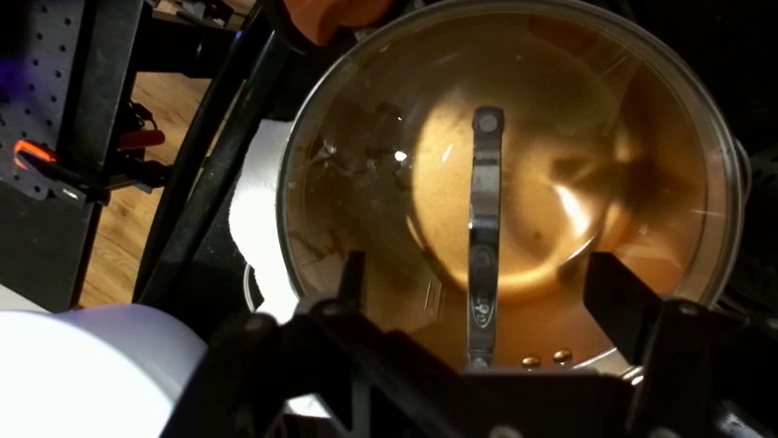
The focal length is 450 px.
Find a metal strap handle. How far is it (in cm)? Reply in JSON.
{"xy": [485, 212], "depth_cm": 17.3}
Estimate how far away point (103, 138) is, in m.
0.463
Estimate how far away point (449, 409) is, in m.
0.075
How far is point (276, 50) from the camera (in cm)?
37.3
